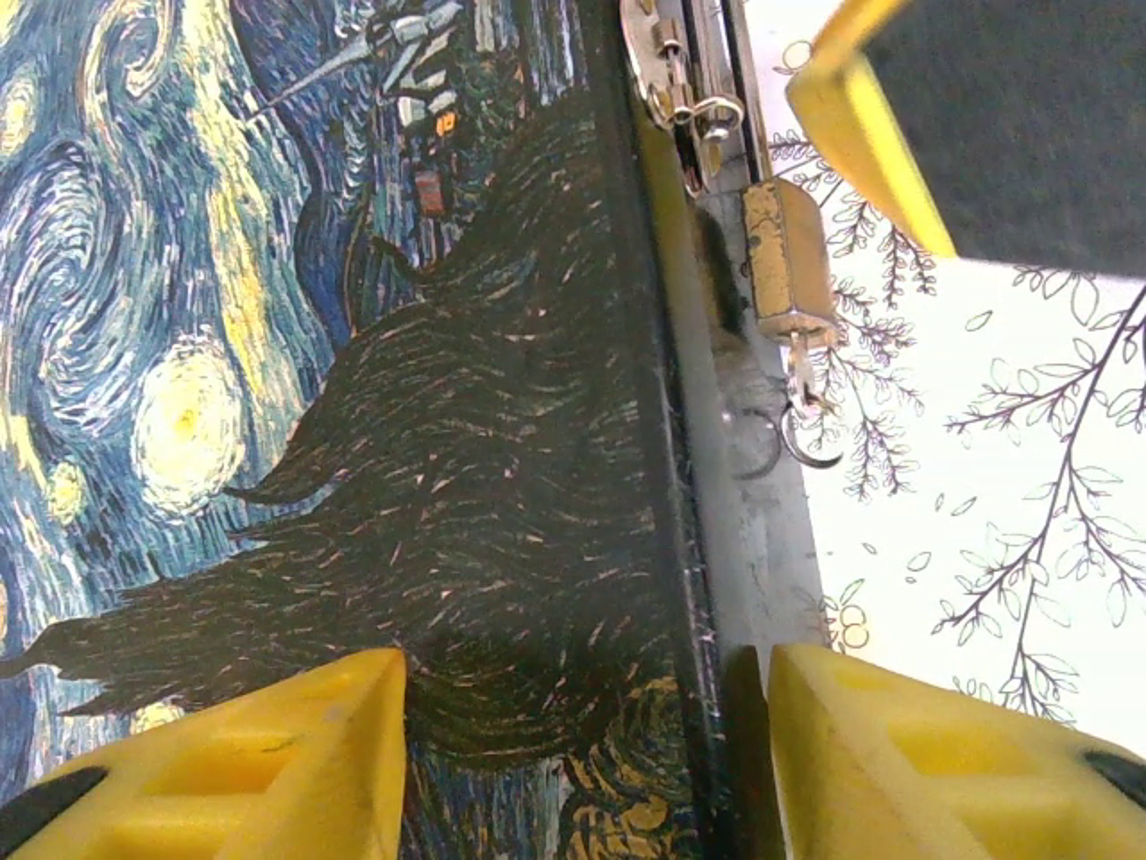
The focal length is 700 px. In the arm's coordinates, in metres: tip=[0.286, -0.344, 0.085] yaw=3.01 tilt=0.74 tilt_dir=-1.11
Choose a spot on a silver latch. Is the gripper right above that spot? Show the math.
Silver latch: pixel (674, 106)
Going straight down, the gripper lands at: (592, 686)
Offset right in the image ≈ 0.015 m
Offset up in the image ≈ 0.079 m
Image right, in the arm's axes = (cos(yaw), sin(yaw)) = (cos(3.01), sin(3.01)) = (-0.991, 0.131)
Image up, in the arm's axes = (-sin(yaw), cos(yaw)) = (-0.131, -0.991)
Move = offset right · image right + offset up · image up = 0.015 · (-0.991, 0.131) + 0.079 · (-0.131, -0.991) = (-0.025, -0.076) m
Goal = tip + move = (0.286, -0.344) + (-0.025, -0.076) = (0.261, -0.420) m
Length of the move = √((-0.025)² + (-0.076)²) = 0.080 m
Lined up (within 0.02 m)? 0.080 ≥ 0.02, so no
